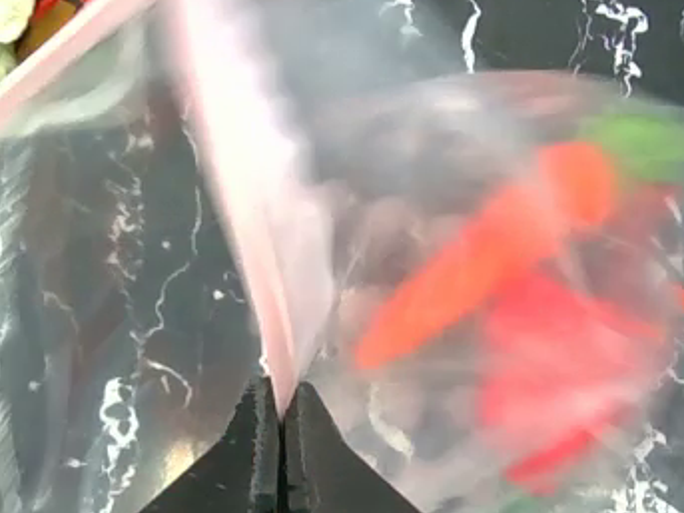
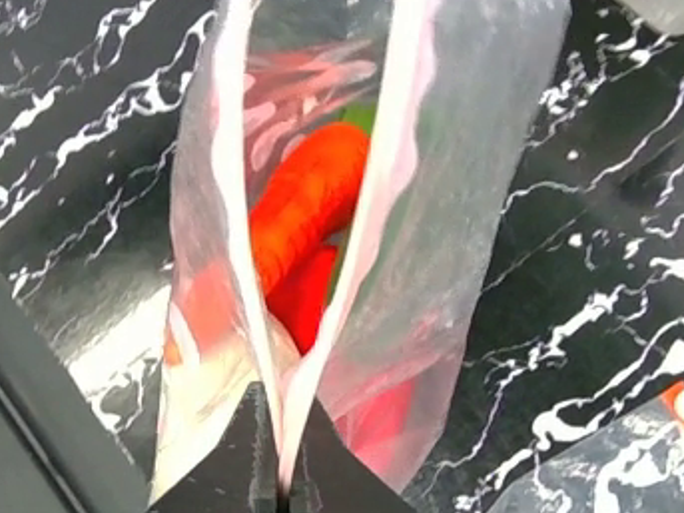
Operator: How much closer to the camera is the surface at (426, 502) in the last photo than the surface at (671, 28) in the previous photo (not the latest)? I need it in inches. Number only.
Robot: 3.7
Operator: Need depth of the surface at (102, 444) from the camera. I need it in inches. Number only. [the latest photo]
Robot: 15.6
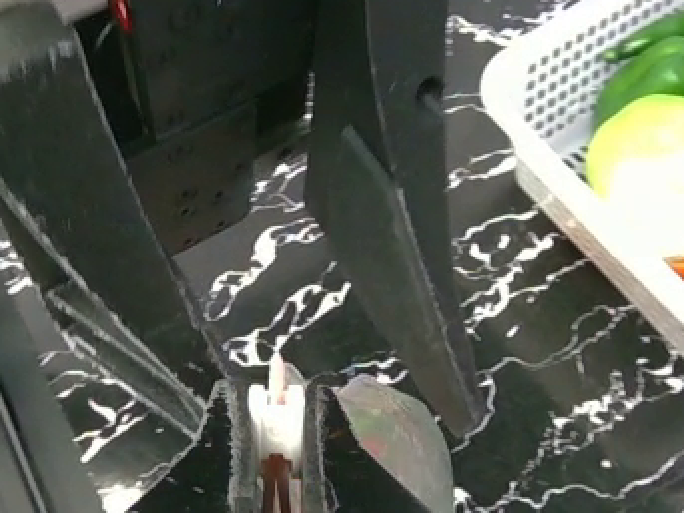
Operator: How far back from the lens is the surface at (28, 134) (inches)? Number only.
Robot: 4.6
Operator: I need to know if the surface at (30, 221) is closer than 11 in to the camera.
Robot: yes
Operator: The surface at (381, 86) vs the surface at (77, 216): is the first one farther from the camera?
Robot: yes
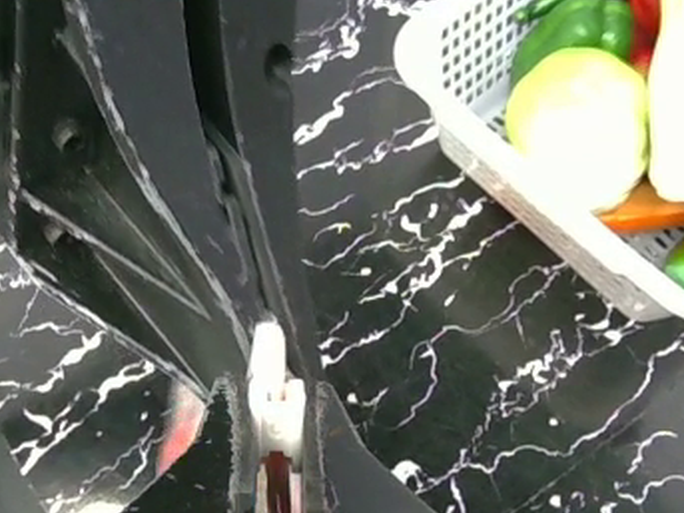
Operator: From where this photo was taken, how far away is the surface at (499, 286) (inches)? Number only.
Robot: 21.1
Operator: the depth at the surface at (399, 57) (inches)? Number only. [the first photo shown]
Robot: 19.9
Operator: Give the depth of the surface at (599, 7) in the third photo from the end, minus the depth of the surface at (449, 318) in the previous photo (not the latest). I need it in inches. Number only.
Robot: 11.6
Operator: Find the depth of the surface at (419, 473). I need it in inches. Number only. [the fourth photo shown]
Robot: 18.7
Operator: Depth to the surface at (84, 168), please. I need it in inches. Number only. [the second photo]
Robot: 17.3
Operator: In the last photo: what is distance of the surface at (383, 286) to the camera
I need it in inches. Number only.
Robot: 21.0
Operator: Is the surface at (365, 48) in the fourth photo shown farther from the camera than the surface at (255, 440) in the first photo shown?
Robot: yes
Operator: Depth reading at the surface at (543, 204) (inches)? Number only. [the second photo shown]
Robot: 17.1
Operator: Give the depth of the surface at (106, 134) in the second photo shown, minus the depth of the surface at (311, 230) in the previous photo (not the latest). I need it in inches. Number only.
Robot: -5.0
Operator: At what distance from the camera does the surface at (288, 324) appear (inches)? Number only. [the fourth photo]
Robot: 6.1
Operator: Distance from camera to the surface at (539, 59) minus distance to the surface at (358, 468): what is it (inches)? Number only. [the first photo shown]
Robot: 15.4
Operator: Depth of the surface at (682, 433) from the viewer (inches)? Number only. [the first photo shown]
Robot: 16.1
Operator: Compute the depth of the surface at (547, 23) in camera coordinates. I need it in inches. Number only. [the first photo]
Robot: 19.5
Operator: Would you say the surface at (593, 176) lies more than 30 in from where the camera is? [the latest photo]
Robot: no
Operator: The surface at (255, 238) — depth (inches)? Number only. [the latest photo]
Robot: 5.9
